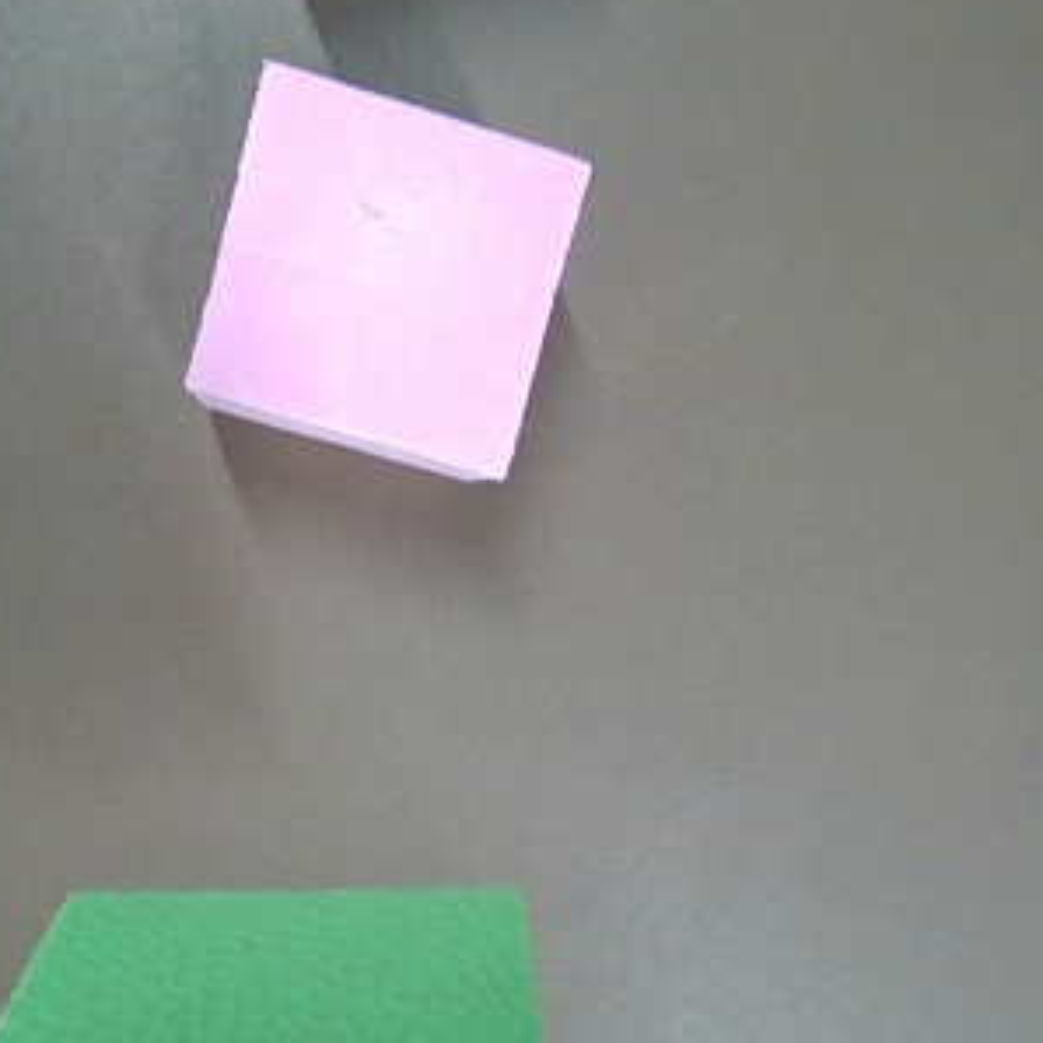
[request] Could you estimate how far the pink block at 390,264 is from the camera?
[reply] 24.8 centimetres.
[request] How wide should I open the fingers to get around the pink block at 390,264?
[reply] 6.2 centimetres.
